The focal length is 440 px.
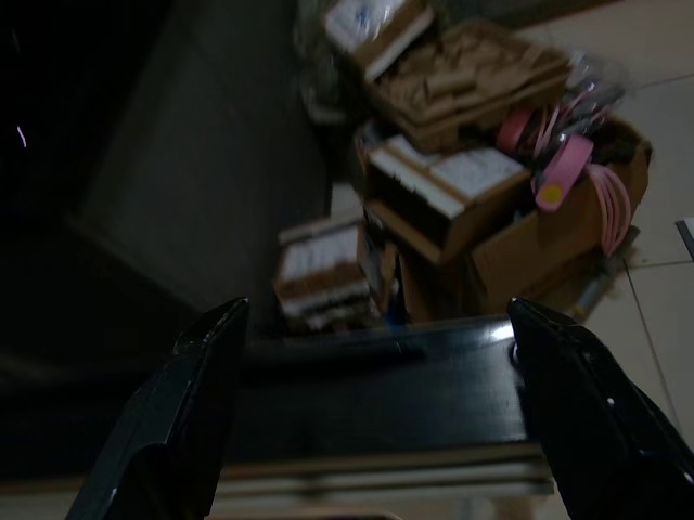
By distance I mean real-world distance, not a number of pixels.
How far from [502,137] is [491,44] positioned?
23.0 centimetres

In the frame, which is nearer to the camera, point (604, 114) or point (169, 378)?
point (169, 378)

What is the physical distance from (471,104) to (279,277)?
473mm

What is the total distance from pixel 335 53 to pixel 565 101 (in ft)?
1.678

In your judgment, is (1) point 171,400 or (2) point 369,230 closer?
(1) point 171,400

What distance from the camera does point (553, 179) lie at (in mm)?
701

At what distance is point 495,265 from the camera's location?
793 mm

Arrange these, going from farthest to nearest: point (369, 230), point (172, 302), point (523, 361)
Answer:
point (369, 230)
point (172, 302)
point (523, 361)

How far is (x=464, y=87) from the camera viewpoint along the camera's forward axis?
0.828 meters

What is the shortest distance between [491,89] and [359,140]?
32.2cm

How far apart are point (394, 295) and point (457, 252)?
5.60 inches

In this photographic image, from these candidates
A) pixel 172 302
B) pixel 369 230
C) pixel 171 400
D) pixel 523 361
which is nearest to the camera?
pixel 171 400

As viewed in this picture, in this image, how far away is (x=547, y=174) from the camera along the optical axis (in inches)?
28.67

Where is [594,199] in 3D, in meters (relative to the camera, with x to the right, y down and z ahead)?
(0.440, -0.108, 0.775)

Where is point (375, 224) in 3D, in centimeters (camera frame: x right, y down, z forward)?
(5.2, -6.9, 85.3)

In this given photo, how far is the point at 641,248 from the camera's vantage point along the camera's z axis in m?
0.980

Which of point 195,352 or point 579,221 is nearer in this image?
point 195,352

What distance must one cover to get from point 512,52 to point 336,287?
0.574m

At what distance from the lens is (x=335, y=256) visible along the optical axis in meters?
0.814

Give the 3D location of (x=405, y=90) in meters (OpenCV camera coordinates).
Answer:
(0.112, -0.340, 0.868)

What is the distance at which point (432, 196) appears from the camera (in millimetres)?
715

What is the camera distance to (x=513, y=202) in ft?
2.583

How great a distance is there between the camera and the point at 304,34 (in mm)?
1083
